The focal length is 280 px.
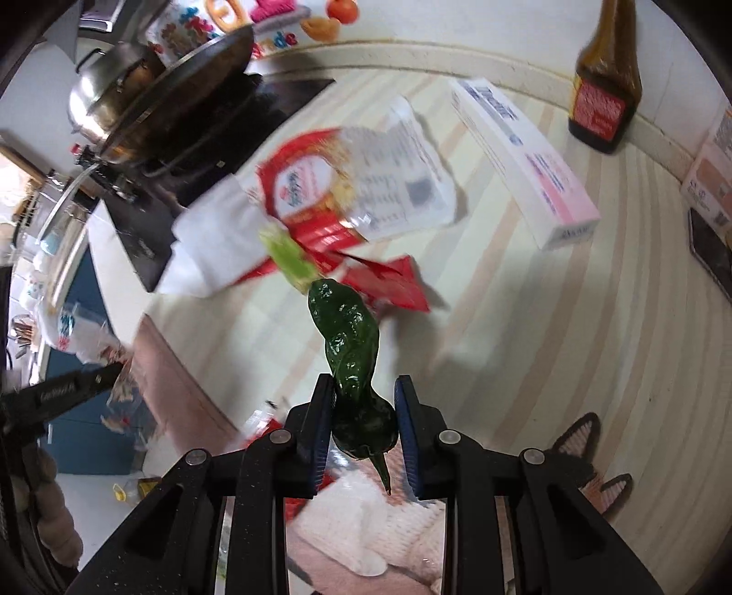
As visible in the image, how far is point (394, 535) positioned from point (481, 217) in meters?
0.243

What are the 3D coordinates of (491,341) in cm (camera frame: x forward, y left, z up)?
(17.2, -8.4, -2.1)

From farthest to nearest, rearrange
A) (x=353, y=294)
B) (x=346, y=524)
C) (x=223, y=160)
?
(x=223, y=160)
(x=346, y=524)
(x=353, y=294)

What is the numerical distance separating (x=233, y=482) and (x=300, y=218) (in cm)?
21.2

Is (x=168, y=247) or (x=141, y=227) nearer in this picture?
(x=168, y=247)

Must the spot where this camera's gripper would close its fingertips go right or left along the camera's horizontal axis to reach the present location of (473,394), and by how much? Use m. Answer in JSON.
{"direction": "right", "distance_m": 0.069}

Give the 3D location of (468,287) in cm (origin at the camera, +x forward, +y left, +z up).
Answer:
(18.7, -7.3, 1.6)

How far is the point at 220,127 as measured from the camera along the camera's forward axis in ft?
0.911

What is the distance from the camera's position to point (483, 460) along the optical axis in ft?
0.212

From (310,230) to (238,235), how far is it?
6.3 cm

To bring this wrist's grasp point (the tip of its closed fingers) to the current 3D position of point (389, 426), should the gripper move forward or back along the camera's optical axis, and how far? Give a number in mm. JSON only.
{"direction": "back", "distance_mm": 20}

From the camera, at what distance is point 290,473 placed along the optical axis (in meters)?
0.065

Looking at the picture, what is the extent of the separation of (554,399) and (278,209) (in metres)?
0.274

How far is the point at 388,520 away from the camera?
0.149 metres

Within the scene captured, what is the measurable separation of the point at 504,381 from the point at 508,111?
237mm

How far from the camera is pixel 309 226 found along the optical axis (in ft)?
0.737

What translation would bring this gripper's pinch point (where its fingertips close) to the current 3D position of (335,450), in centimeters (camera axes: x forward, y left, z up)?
(4.5, 2.1, -5.9)

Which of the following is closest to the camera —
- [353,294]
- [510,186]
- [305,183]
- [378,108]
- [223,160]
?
[353,294]

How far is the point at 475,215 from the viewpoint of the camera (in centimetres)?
20.2

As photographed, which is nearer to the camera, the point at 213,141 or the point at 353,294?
the point at 353,294

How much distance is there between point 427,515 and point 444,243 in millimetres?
194

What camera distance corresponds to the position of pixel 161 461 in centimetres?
20.6

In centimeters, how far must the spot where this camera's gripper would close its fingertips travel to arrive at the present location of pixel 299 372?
8.5

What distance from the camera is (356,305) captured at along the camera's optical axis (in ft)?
0.412

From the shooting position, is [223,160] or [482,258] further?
[223,160]

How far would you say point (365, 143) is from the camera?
0.821 feet

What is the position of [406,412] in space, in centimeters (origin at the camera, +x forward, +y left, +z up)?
(9.4, -1.5, -3.6)
